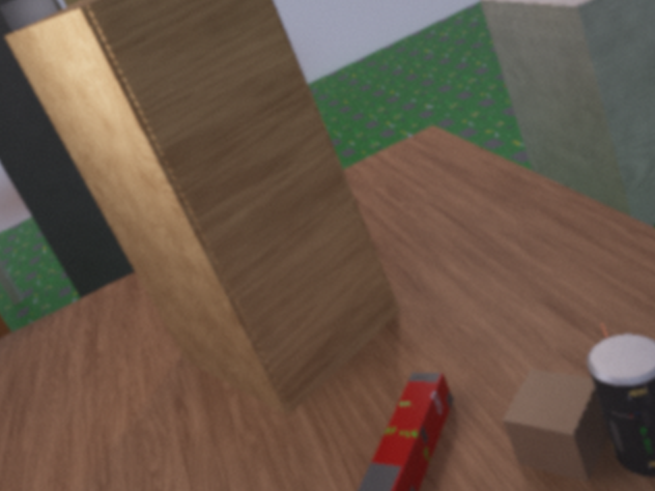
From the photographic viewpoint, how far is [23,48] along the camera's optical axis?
0.919 metres

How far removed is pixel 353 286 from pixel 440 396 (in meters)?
0.220

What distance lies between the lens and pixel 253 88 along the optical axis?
0.881 meters

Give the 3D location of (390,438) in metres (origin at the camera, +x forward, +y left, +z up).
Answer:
(0.824, -0.067, -0.210)

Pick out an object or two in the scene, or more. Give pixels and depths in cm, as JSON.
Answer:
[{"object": "box", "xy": [401, 460], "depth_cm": 79.1}]

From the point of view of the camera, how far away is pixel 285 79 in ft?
2.985

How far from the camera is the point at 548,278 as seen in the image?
104.0cm

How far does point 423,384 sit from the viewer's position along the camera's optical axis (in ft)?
2.886

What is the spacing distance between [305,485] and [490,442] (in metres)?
0.217

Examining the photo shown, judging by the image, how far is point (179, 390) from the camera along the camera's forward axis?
113.2cm

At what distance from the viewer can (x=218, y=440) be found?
996mm

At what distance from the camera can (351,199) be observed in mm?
1009

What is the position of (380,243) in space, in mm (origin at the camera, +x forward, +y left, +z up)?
(1299, -91, 6)

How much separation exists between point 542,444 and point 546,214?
0.515 m
